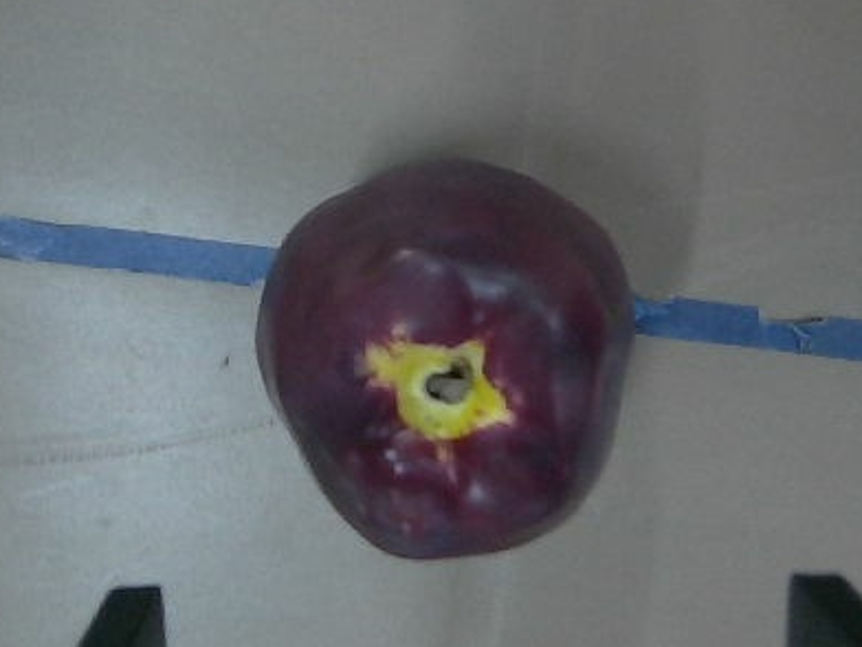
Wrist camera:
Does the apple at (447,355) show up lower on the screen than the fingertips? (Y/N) N.
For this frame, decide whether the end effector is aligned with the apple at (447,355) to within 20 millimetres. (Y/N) N.
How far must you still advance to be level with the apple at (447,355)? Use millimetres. 16 millimetres ahead.
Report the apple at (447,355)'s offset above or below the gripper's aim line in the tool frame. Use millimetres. Go 36 millimetres up.
